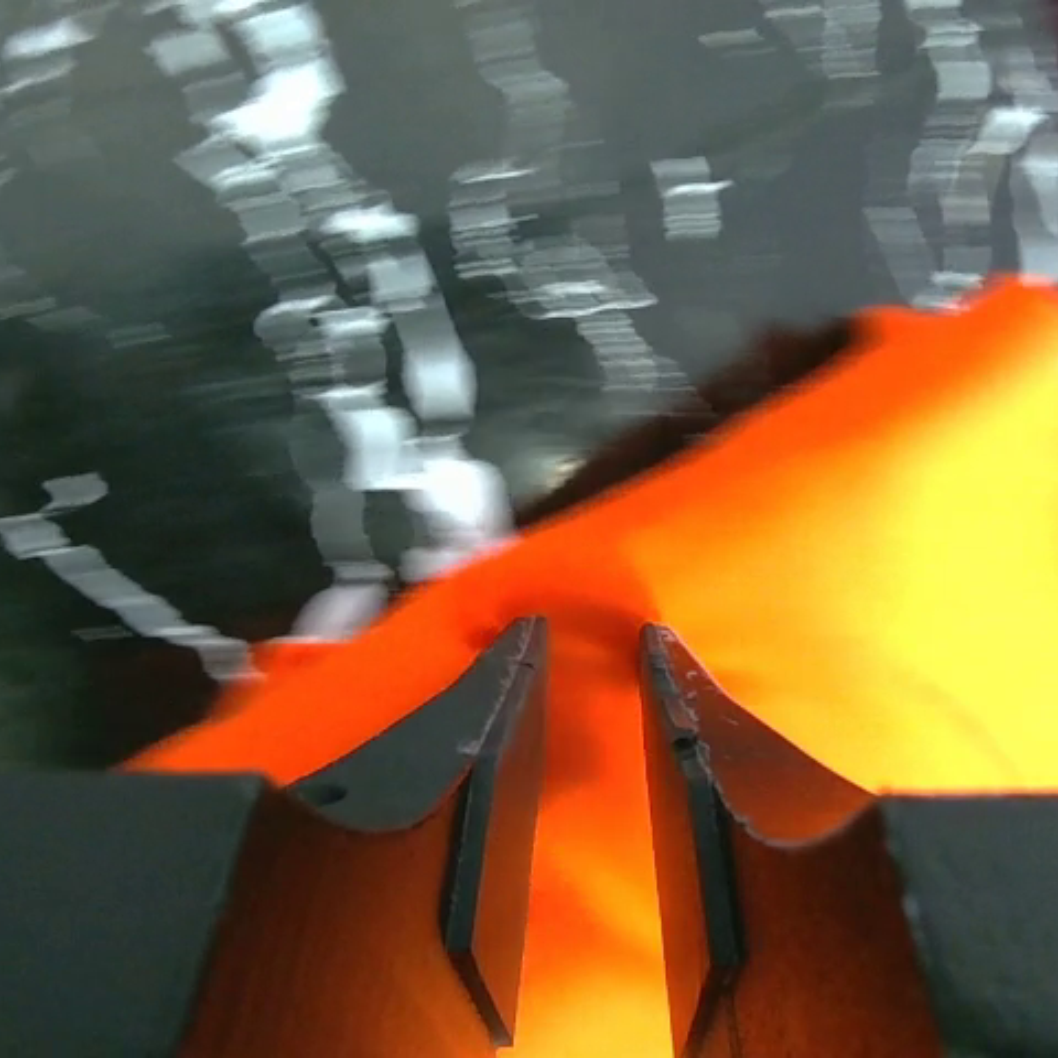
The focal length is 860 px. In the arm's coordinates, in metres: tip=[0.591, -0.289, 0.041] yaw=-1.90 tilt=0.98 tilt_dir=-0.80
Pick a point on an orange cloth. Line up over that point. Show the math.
Orange cloth: pixel (880, 552)
Spot straight below the gripper: (591, 648)
Error right in the picture ≈ 0.060 m
Error up in the picture ≈ 0.016 m
Picture right, in the arm's axes = (cos(yaw), sin(yaw)) = (cos(-1.90), sin(-1.90)) = (-0.323, -0.946)
Picture up, in the arm's axes = (-sin(yaw), cos(yaw)) = (0.946, -0.323)
Move = error right * picture right + error up * picture up = 0.060 * (-0.323, -0.946) + 0.016 * (0.946, -0.323) = (-0.004, -0.062) m
New position = tip + move = (0.591, -0.289) + (-0.004, -0.062) = (0.587, -0.351) m
Length of the move = sqrt((-0.004)^2 + (-0.062)^2) = 0.062 m
Lined up before moving (within 0.02 m)? 0.062 >= 0.02, so no
